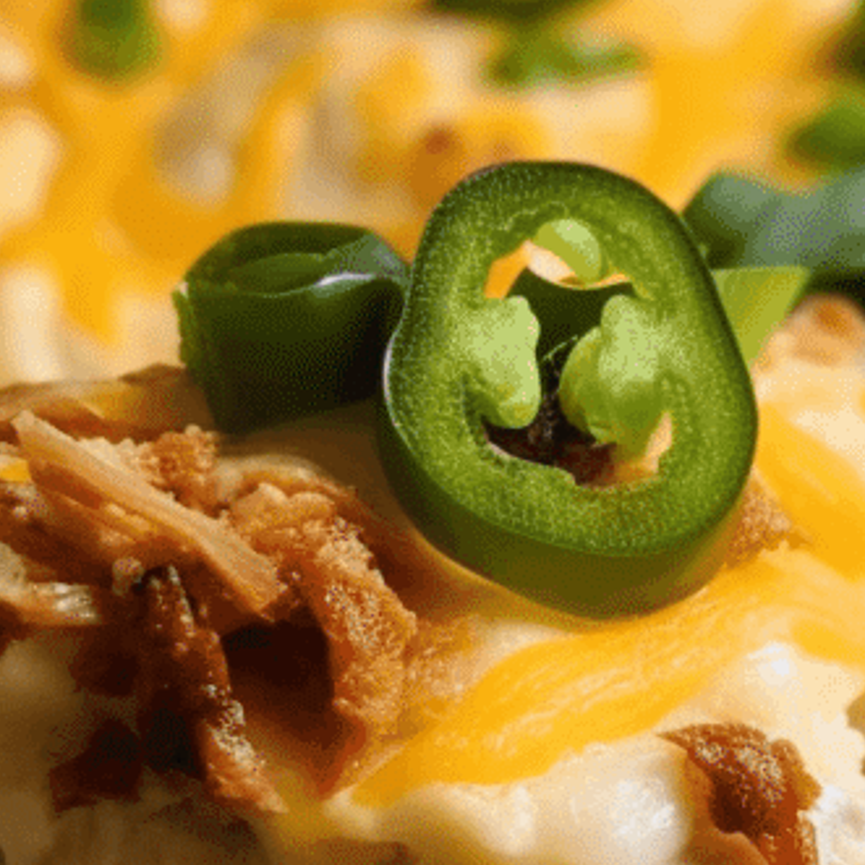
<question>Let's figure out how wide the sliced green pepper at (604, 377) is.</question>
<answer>2.5 cm.</answer>
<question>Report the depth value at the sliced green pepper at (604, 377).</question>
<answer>25.1 cm.</answer>
